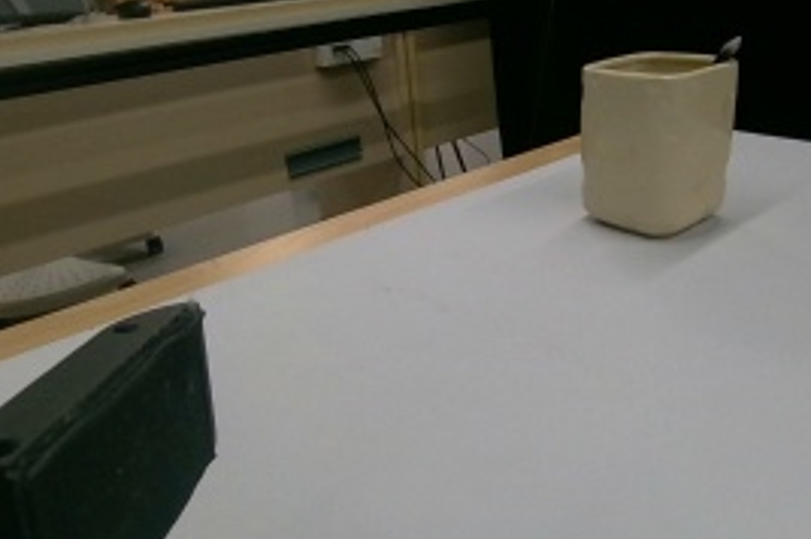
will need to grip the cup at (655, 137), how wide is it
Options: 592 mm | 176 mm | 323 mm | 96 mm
96 mm
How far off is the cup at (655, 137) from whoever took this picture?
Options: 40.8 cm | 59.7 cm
40.8 cm
